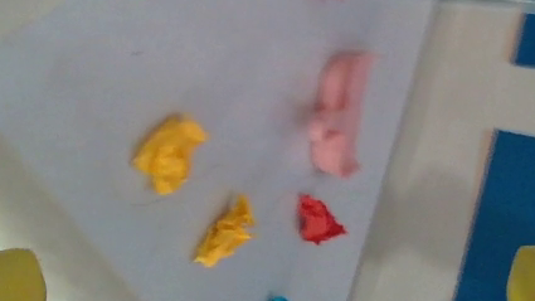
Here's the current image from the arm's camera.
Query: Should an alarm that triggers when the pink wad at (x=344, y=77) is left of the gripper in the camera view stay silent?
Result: Yes.
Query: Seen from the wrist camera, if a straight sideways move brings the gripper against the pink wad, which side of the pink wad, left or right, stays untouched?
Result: Right.
